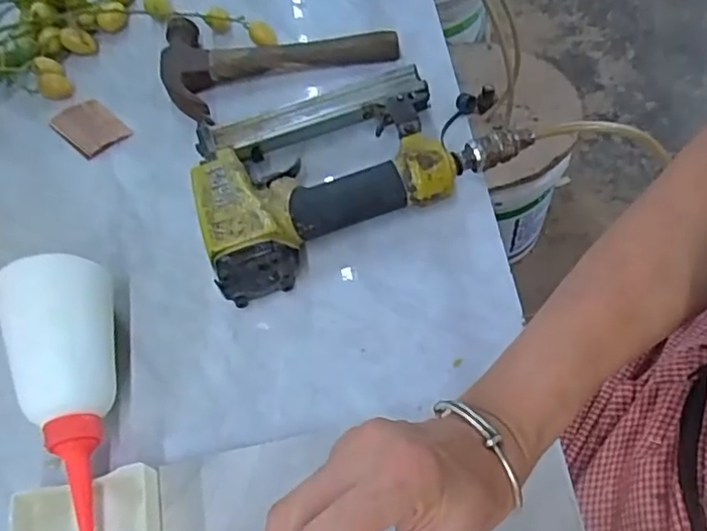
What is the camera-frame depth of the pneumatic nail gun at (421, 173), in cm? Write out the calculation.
Edges: (202, 238), (533, 138)
Actual size parallel to the image plane ≈ 24.8 cm
Size in the image = sqrt((533 - 202)^2 + (238 - 138)^2) = 346 px
Focal length ≈ 610 px
Depth = focal length * actual size / size in the image = 610 * 24.8 / 346 = 43.7 cm
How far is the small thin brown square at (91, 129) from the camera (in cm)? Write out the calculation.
Edges: (68, 105), (113, 147)
Actual size parallel to the image plane ≈ 4.9 cm
Size in the image = sqrt((113 - 68)^2 + (147 - 105)^2) = 62 px
Depth = focal length * actual size / size in the image = 610 * 4.9 / 62 = 48.2 cm
